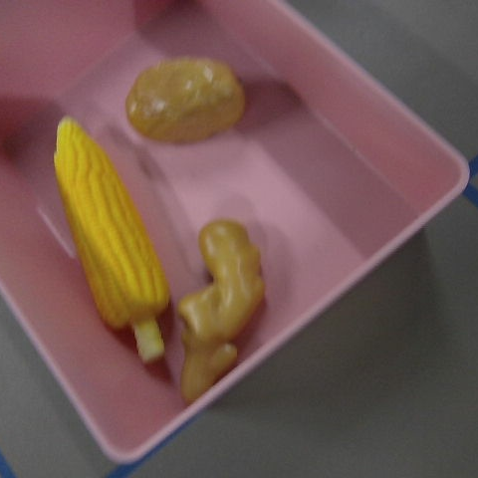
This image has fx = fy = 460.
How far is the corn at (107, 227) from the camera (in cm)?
34.3
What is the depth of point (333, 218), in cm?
34.2
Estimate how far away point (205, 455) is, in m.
0.323
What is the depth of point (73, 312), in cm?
29.8
